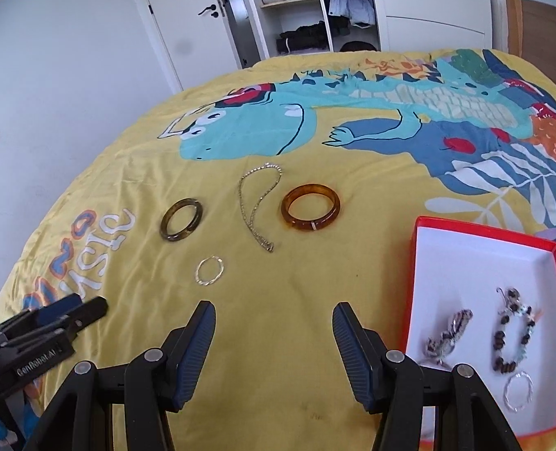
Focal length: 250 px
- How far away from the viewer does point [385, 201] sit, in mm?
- From the viewpoint of this photo, point [385, 201] is 294 mm away.
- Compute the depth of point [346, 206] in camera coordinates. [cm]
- Relative to the camera, point [346, 206] sits at a depth of 30.5 cm.
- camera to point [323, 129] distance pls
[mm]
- Seen from the camera, point [323, 129] lies at a depth of 445 mm.
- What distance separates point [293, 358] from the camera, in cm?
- Point [293, 358] is at a depth of 20.0 cm.
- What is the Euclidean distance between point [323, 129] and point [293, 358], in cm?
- Measured point to point, point [323, 129] and point [293, 358] are 39.2 cm apart.
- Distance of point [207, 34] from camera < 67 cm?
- nope
